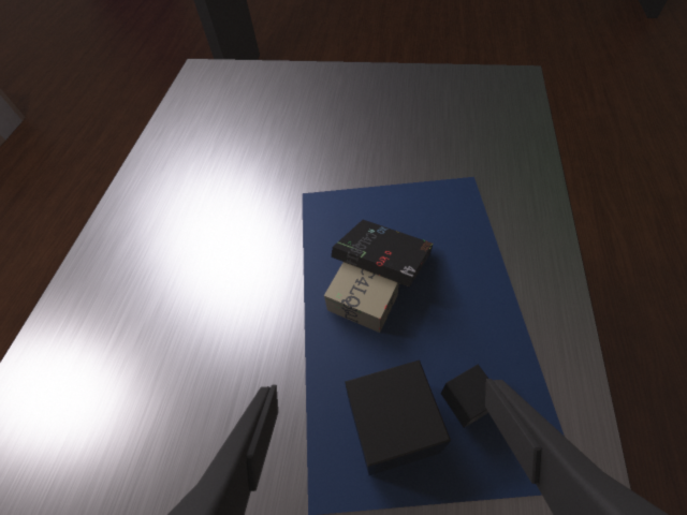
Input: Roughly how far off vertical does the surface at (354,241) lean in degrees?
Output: 63°
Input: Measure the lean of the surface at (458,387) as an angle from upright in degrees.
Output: 89°
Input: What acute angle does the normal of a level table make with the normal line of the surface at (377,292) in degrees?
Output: 0°
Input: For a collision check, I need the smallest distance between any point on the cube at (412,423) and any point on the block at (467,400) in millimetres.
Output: 18mm
